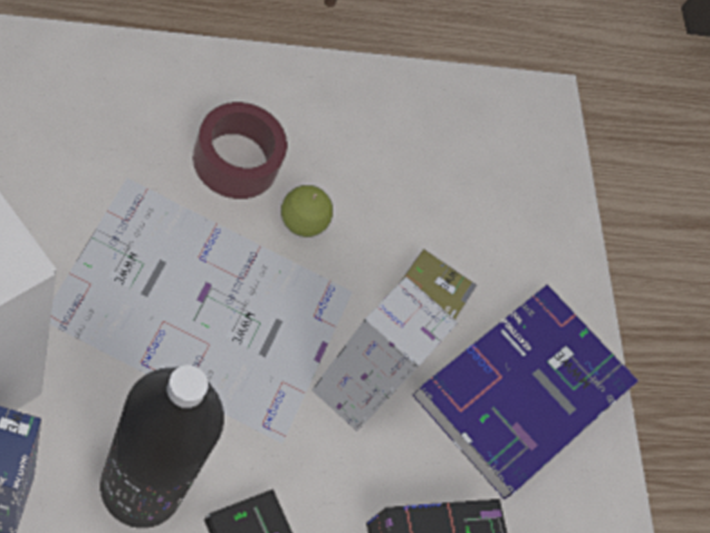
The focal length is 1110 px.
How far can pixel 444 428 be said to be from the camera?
1.27 metres

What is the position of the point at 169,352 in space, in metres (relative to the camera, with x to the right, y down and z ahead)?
(-0.204, 0.095, 1.211)

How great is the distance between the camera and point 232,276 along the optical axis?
50.24 inches

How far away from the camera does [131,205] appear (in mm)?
1278

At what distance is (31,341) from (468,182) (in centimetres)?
64.3

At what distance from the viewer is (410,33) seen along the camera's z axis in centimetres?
258.1

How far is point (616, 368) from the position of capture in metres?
1.34

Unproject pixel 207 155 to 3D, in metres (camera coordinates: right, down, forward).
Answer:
(-0.171, -0.129, 1.283)

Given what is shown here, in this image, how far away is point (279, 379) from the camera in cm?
123.6

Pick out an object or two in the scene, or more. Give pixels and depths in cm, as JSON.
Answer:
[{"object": "bottle", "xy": [160, 445], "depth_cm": 90.6}, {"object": "book", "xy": [524, 390], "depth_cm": 129.1}]

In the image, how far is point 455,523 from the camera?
3.765 feet

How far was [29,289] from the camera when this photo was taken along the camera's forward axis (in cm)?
88.6
